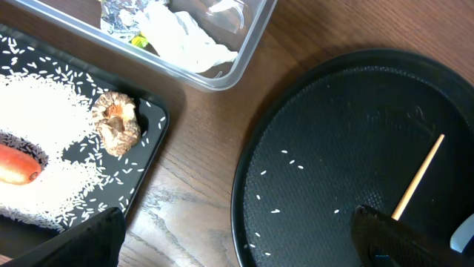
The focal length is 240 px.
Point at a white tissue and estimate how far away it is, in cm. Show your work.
Location: (187, 48)
Edge pixels: (166, 60), (196, 22)
Size in pixels = √((196 − 166)² + (60 − 22)²) = 48 px
Actual size ≈ 5.2 cm
Depth = focal length × actual size ÷ size in pixels = 240 × 5.2 ÷ 48 = 26.0 cm
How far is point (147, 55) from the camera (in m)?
0.258
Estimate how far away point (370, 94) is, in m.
0.293
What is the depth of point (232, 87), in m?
0.276
